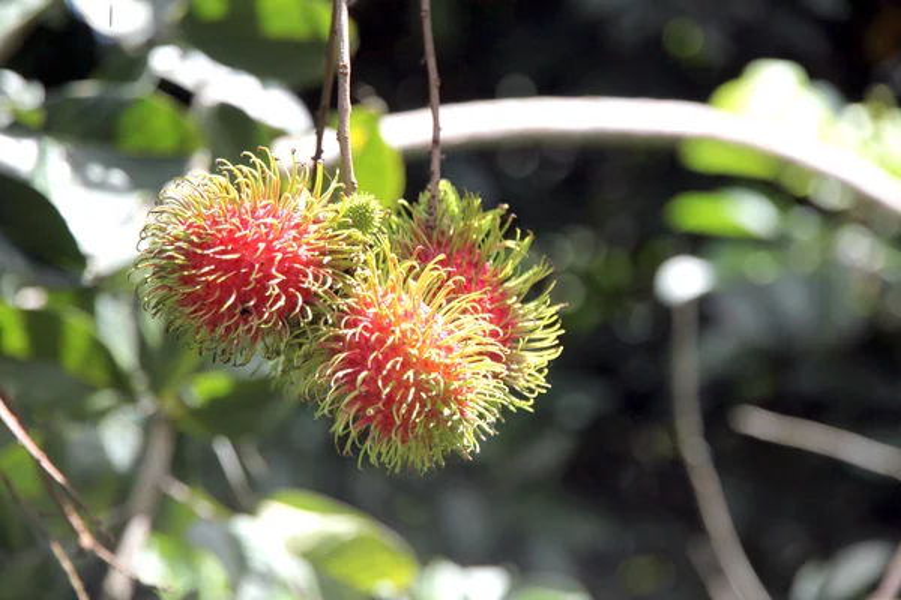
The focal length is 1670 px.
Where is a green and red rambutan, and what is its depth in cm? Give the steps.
Pixel: (410, 365)
Edges: (383, 245), (431, 467)
Span in pixels = sqrt((431 - 383)^2 + (467 - 245)^2) = 227 px
True span: about 6.8 cm
Depth = focal length * true span / span in pixels = 1670 * 6.8 / 227 = 50.0 cm
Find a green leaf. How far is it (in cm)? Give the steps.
Pixel: (122, 119)
Edges: (44, 105), (200, 135)
Span in pixels = sqrt((200 - 44)^2 + (135 - 105)^2) = 159 px
True span: about 5.9 cm
Depth = focal length * true span / span in pixels = 1670 * 5.9 / 159 = 62.0 cm
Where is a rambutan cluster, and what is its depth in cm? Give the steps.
Pixel: (358, 303)
Edges: (147, 225), (544, 375)
Span in pixels = sqrt((544 - 147)^2 + (375 - 225)^2) = 424 px
True span: about 12.6 cm
Depth = focal length * true span / span in pixels = 1670 * 12.6 / 424 = 49.6 cm
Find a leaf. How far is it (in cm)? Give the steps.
Pixel: (232, 89)
Edges: (150, 54), (311, 123)
Span in pixels = sqrt((311 - 150)^2 + (123 - 54)^2) = 175 px
True span: about 6.9 cm
Depth = focal length * true span / span in pixels = 1670 * 6.9 / 175 = 65.8 cm
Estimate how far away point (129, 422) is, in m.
0.677
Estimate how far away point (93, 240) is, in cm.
56.9
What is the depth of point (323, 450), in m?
0.904
